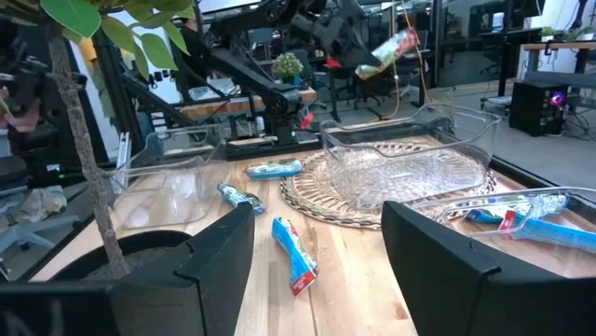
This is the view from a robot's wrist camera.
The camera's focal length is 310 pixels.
Splitting the image down the middle and listing items per half, on which half's list, right or left, does the plant stem at (62, 78) appear?
Left

Would pulling the container at (425, 160) to the left bring it closer to the centre of the photo?
Yes

